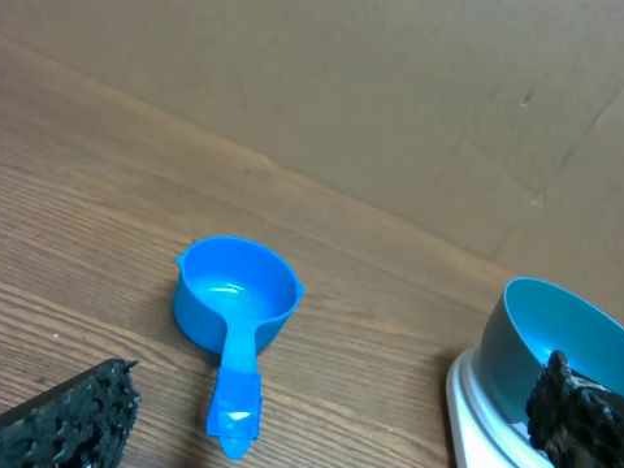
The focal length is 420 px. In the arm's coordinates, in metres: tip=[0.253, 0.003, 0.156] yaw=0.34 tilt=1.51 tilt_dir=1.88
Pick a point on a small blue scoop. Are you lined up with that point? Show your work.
Small blue scoop: at (241, 290)
Going straight down, the gripper lands: below the image
Offset right in the image ≈ -0.013 m
Offset up in the image ≈ 0.212 m
Image right, in the arm's axes = (cos(yaw), sin(yaw)) = (cos(0.34), sin(0.34)) = (0.943, 0.333)
Image up, in the arm's axes = (-sin(yaw), cos(yaw)) = (-0.333, 0.943)
Move = offset right × image right + offset up × image up = -0.013 × (0.943, 0.333) + 0.212 × (-0.333, 0.943) = (-0.083, 0.196) m
Target = tip + move = (0.253, 0.003) + (-0.083, 0.196) = (0.170, 0.199) m
Length of the move = √((-0.083)² + 0.196²) = 0.213 m
Lined up (within 0.02 m)? 0.213 ≥ 0.02, so no
